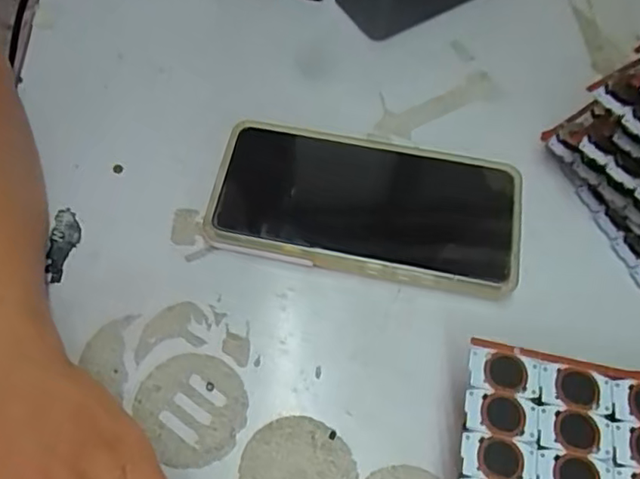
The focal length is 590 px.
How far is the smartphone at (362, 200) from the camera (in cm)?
32.6
